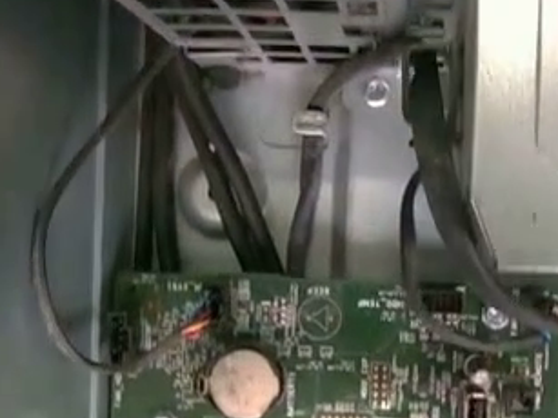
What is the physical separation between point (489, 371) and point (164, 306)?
0.10m

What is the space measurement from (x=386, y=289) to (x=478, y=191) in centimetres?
8.8

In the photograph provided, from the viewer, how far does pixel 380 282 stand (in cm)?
20.5

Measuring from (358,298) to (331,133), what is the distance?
0.05 m

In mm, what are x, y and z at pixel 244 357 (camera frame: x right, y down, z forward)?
(-9, 42, 205)

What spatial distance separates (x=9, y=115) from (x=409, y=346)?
11.8 centimetres

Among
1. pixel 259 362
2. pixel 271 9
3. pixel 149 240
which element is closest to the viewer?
pixel 271 9

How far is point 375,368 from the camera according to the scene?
0.20m

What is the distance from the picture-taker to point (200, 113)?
0.22 meters

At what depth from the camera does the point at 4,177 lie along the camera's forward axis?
164 mm

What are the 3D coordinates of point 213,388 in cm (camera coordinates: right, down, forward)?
(-1.8, 5.0, 20.7)

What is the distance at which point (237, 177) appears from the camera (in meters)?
0.22

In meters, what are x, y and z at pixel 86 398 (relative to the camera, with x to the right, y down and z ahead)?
(-0.053, 0.053, 0.208)

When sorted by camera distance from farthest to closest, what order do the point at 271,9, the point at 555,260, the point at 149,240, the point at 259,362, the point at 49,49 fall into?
1. the point at 149,240
2. the point at 259,362
3. the point at 49,49
4. the point at 271,9
5. the point at 555,260

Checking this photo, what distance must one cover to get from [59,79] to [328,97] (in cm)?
7.4

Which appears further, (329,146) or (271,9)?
(329,146)

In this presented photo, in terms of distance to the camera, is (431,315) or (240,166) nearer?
(431,315)

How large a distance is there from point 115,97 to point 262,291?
6.9 cm

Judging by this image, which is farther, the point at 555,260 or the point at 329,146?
the point at 329,146

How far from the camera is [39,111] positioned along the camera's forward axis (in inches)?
6.99

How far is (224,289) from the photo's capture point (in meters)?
0.21

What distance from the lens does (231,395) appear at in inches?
8.09

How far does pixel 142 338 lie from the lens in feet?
0.71
